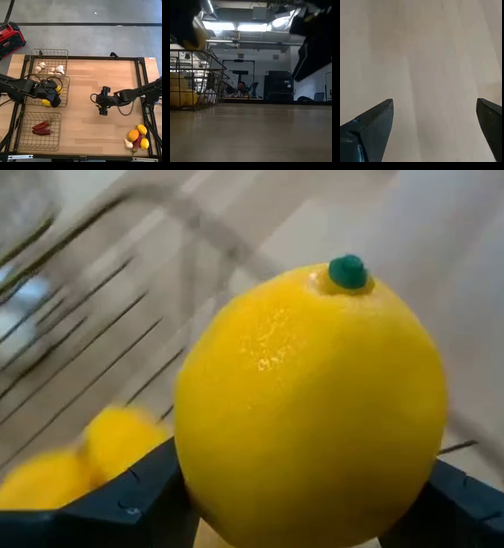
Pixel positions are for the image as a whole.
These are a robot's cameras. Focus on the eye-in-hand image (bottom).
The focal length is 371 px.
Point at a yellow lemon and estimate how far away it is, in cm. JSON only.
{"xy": [310, 403], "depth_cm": 6.0}
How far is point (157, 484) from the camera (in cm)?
7.0
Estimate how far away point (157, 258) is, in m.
0.313
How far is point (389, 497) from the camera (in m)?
0.066
